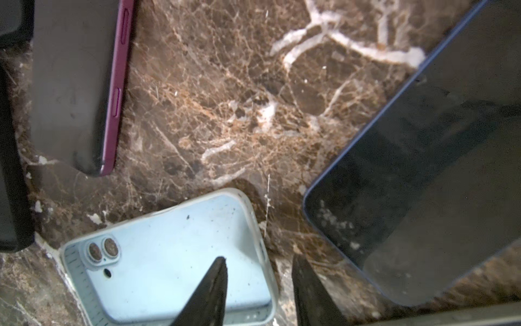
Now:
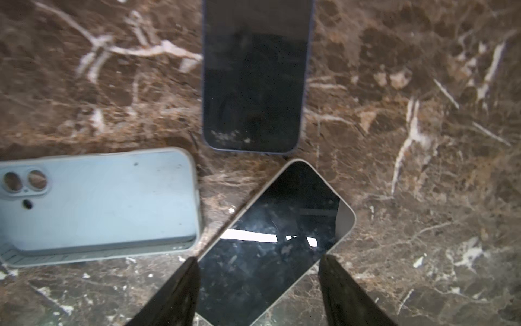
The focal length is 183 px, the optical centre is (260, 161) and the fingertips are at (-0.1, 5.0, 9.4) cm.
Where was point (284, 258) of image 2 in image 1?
out of view
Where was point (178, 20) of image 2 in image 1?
[451, 23]
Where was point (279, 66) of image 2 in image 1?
out of view
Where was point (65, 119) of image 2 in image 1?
[230, 98]
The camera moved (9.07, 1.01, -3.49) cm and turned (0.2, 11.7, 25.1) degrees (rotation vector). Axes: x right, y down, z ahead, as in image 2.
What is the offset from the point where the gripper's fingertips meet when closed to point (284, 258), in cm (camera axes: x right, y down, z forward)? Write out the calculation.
Same point in image 1: out of view, so can't triangulate
Estimated depth ≈ 14.7 cm
Right of the camera ≈ 1.9 cm
Down from the camera ≈ 7.3 cm
From the fingertips = (right, down, depth) - fingertips = (1.9, 7.3, 14.7) - (-0.1, 5.0, 9.4) = (2.0, 2.3, 5.3) cm
Would closing now pinch that exact spot? no
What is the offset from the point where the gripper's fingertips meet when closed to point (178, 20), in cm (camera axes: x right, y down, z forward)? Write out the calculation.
Same point in image 1: (451, 23)
Lens distortion: small
Corrected for the turn = (451, 23) rotated by (-0.2, -11.7, -25.1) degrees = (325, -9)
Shift in x = 325 - 178 = 147 px
Pixels from centre = 325 - 260 = 65 px
Depth = (focal length × move right - pixels from centre × move ahead) / shift = (183 × 9.07 - 65 × (-3.49)) / 147 = (1659.81 - (-226.85)) / 147 = 1886.66 / 147 = 12.8 cm
Right of the camera ≈ -5.8 cm
Down from the camera ≈ -9.3 cm
From the fingertips = (right, down, depth) - fingertips = (-5.8, -9.3, 12.8) - (-0.1, 5.0, 9.4) = (-5.7, -14.3, 3.4) cm
Would closing now pinch that exact spot? no
